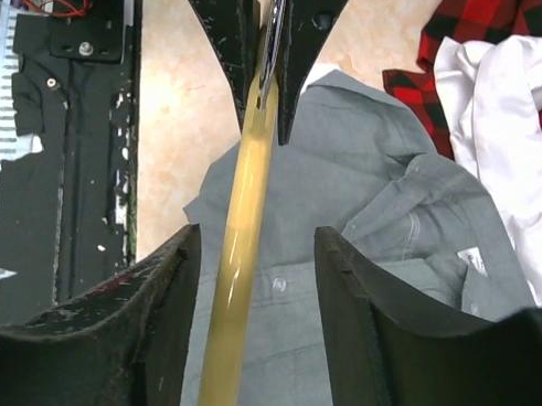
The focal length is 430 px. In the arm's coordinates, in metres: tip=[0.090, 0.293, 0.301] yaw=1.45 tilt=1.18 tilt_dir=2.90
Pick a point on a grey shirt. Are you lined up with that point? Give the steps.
Grey shirt: at (359, 170)
Spot straight below the gripper: (258, 226)
Error right in the picture ≈ 0.156 m
Error up in the picture ≈ 0.089 m
Picture right, in the arm's axes = (cos(yaw), sin(yaw)) = (cos(1.45), sin(1.45)) = (0.121, 0.993)
Picture up, in the arm's axes = (-sin(yaw), cos(yaw)) = (-0.993, 0.121)
Move = error right × picture right + error up × picture up = 0.156 × (0.121, 0.993) + 0.089 × (-0.993, 0.121) = (-0.070, 0.166) m
Goal = tip + move = (0.090, 0.293) + (-0.070, 0.166) = (0.020, 0.459) m
Length of the move = √((-0.070)² + 0.166²) = 0.180 m
Lined up (within 0.02 m)? 0.180 ≥ 0.02, so no
